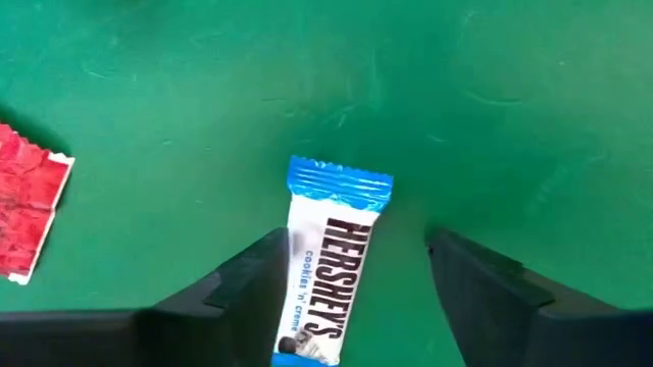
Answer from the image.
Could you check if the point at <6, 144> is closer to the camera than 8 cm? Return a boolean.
false
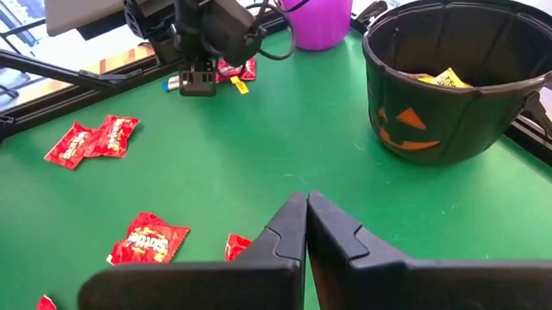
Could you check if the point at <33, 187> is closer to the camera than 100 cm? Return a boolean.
true
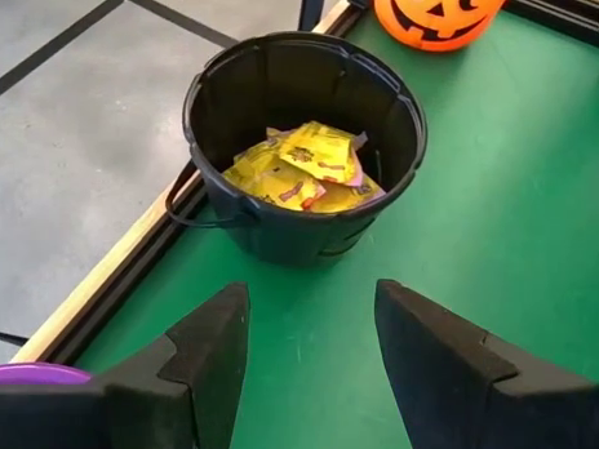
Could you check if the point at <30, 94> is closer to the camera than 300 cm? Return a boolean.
true
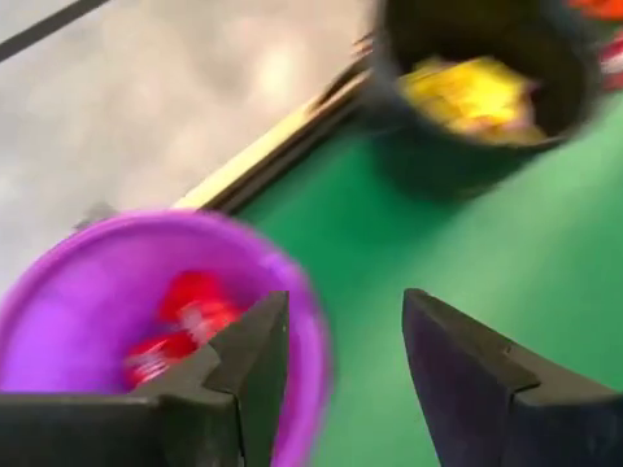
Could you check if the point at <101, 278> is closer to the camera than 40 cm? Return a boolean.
true
